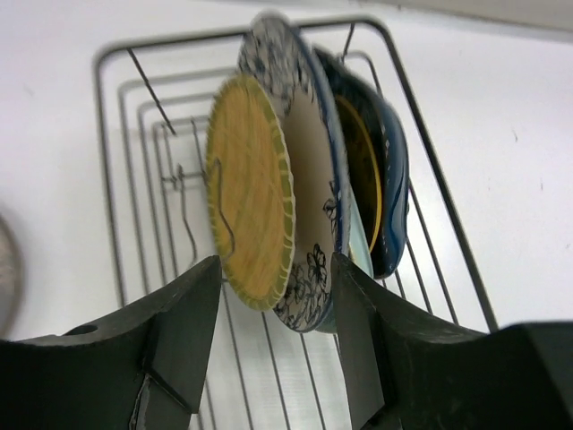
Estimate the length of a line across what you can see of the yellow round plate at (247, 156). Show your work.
Real size ≈ 16.5 cm
Opposite edges: (242, 75), (258, 309)
Size in the image = sqrt((258 - 242)^2 + (309 - 75)^2) = 235 px
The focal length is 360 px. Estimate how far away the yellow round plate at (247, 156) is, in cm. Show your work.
Distance = focal length * real size / size in the image = 360 * 16.5 / 235 = 25.3 cm
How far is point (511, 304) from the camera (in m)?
0.373
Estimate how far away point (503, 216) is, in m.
0.401
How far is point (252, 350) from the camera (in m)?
0.332
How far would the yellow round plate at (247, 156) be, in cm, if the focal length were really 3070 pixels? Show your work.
Distance = focal length * real size / size in the image = 3070 * 16.5 / 235 = 215.6 cm
